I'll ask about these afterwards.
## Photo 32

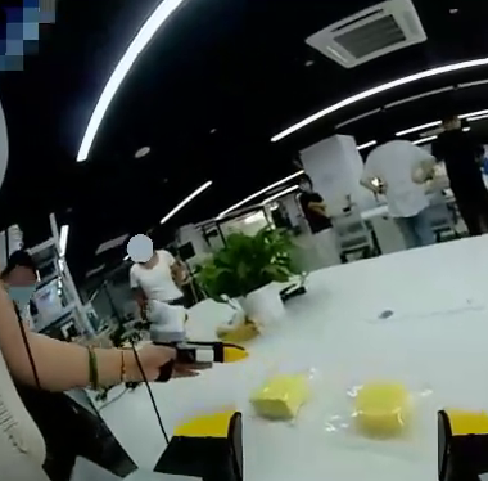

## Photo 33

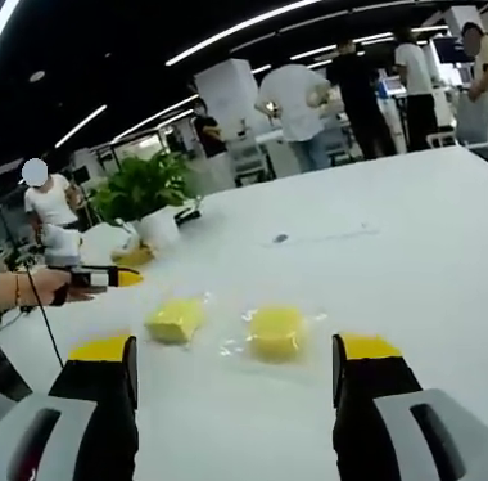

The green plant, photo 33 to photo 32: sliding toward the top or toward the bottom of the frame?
toward the bottom

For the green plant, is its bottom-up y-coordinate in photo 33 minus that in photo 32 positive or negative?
positive

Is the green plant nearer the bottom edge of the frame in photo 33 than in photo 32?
no

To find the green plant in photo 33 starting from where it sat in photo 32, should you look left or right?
left

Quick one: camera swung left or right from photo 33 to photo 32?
left

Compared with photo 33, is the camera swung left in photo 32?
yes

